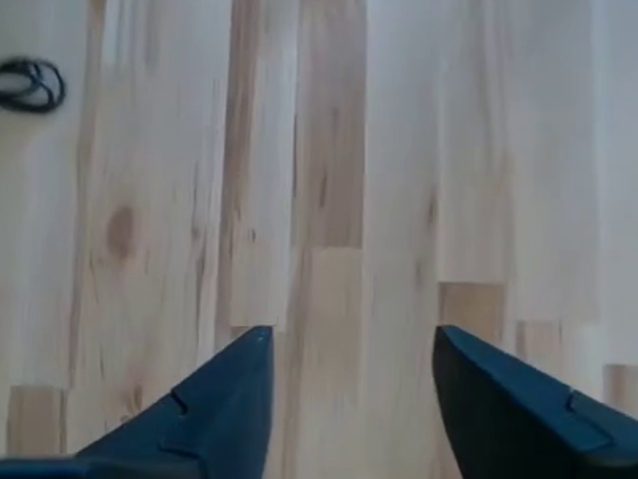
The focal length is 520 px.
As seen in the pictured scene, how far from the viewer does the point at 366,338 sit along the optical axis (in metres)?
0.305

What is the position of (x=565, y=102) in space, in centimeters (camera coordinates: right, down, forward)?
(14.8, -8.2, 31.3)

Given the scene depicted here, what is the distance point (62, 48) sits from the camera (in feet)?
1.158

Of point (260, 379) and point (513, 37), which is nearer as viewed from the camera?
point (260, 379)

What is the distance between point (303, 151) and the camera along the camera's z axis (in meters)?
0.325

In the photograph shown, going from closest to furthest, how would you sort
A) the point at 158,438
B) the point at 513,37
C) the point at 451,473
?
the point at 158,438 < the point at 451,473 < the point at 513,37

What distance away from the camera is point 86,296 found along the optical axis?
1.070 feet

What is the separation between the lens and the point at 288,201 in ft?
1.054

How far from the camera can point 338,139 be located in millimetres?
324

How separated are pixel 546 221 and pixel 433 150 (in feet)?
0.258

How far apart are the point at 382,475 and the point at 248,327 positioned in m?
0.117

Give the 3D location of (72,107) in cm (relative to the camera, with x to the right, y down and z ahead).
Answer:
(-16.6, -8.9, 34.6)

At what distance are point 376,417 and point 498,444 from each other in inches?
9.21

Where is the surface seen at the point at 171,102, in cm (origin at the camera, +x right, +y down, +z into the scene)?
(-9.7, -9.0, 33.9)

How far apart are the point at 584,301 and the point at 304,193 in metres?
0.176

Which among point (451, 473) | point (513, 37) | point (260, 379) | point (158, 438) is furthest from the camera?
point (513, 37)

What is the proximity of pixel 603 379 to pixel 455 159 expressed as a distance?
0.151 m

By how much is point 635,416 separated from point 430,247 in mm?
147

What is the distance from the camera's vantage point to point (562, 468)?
61 millimetres

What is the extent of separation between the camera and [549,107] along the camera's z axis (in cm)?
31.3

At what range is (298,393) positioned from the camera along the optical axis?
0.998 ft

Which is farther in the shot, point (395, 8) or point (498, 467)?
point (395, 8)

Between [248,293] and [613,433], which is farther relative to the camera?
[248,293]
